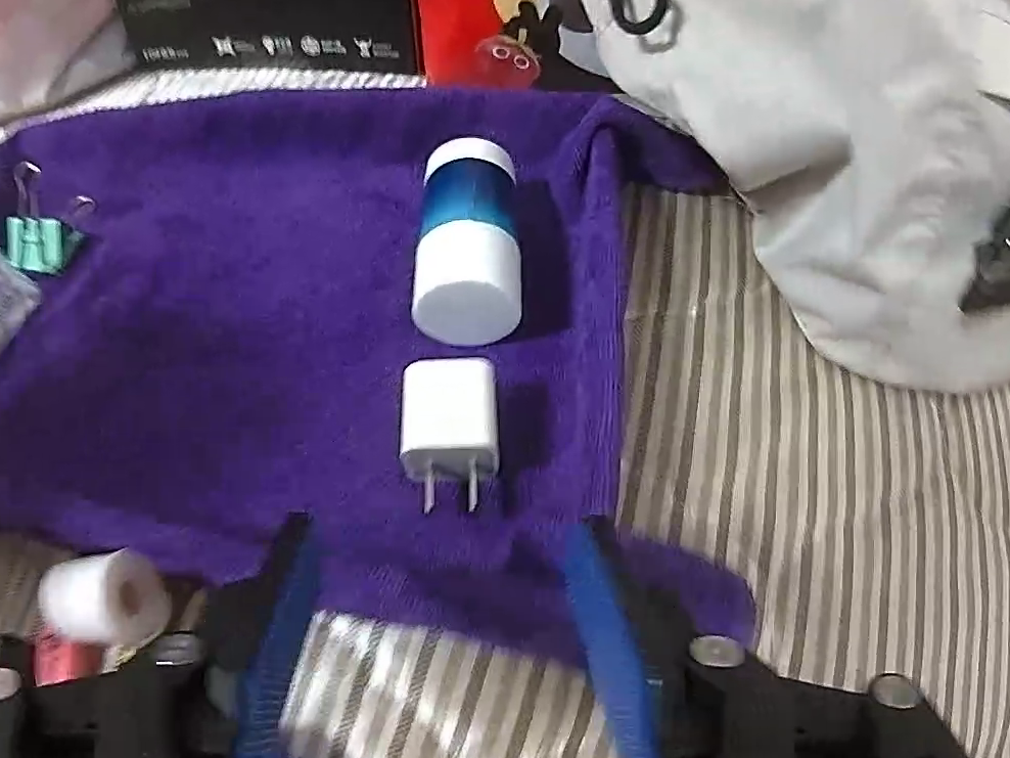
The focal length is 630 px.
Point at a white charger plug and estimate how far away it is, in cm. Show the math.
Pixel: (448, 399)
Edge pixels: (401, 437), (497, 433)
Span in pixels = √((497 − 401)² + (437 − 433)²) = 96 px
Physical span ≈ 2.7 cm
Depth = focal length × physical span ÷ span in pixels = 630 × 2.7 ÷ 96 = 17.7 cm
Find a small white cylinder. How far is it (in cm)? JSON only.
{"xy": [96, 598], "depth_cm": 14.8}
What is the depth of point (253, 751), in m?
0.066
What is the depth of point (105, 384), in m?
0.223
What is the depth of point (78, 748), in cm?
6.1
